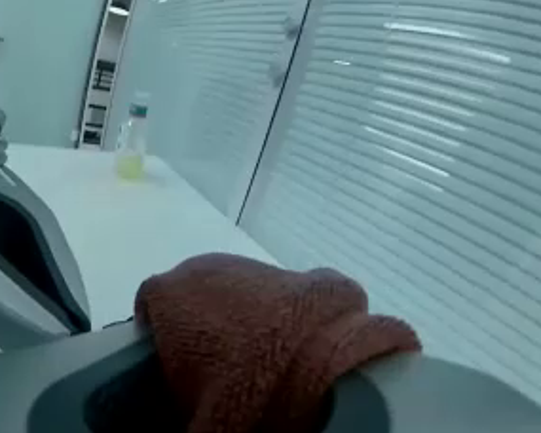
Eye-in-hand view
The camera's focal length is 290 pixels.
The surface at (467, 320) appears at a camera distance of 34.7 centimetres.
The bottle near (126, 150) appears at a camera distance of 54.8 centimetres.
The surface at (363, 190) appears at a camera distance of 42.9 centimetres.
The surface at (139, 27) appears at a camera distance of 86.9 centimetres.
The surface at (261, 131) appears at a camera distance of 52.2 centimetres.
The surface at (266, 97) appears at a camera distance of 50.4 centimetres.
